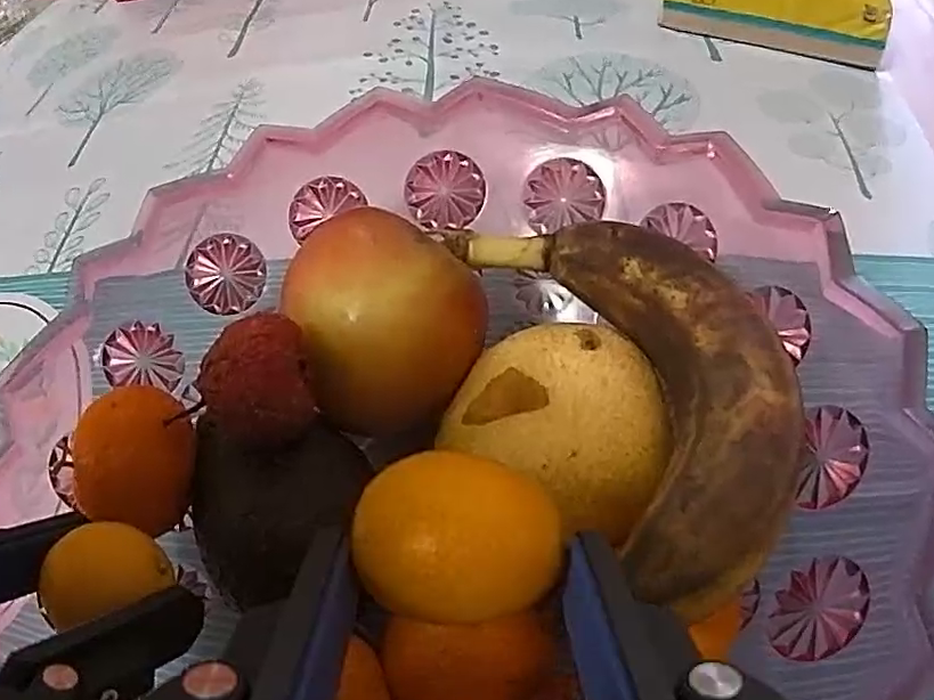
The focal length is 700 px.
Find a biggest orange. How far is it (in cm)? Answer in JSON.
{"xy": [452, 536], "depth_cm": 10.8}
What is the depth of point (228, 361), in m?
0.16
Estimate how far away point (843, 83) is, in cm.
32.0
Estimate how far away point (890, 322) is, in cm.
16.2
